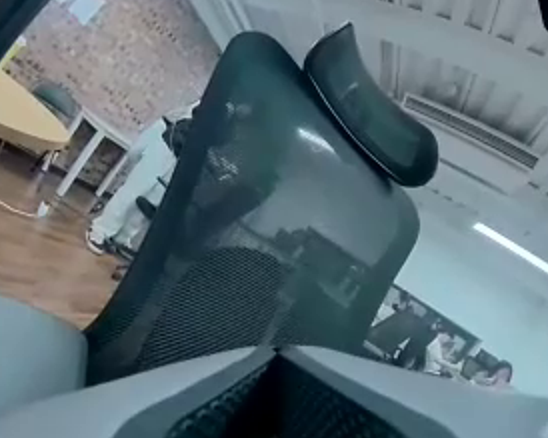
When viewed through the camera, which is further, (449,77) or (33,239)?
(449,77)

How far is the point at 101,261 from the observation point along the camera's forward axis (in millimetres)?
1910

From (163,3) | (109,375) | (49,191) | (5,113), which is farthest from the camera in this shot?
(163,3)

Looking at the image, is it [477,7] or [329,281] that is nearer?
[329,281]

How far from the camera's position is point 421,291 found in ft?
13.726

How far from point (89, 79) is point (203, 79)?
142.3 cm

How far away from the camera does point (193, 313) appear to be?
0.340m

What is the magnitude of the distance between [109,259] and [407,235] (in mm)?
2059

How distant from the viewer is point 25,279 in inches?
46.02

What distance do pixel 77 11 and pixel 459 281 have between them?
18.220 ft

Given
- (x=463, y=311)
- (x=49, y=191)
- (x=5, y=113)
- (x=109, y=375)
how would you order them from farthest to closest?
(x=463, y=311) > (x=49, y=191) > (x=5, y=113) > (x=109, y=375)

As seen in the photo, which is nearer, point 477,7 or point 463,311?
point 477,7

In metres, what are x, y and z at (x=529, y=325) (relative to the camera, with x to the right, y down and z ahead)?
(3.537, 1.548, 3.433)

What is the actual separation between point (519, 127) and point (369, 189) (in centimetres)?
281.7

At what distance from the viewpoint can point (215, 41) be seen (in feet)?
10.869

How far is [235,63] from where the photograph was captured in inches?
13.63

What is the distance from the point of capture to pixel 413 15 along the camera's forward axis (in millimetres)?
1969

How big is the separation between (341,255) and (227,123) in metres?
0.274

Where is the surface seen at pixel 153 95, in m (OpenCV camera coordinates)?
(-1.368, -1.388, 3.081)

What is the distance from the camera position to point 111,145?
294.4cm

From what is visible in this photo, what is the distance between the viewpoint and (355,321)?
512 mm

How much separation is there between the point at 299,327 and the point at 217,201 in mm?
227

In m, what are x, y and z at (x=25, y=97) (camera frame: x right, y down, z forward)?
(-0.697, -0.328, 0.653)
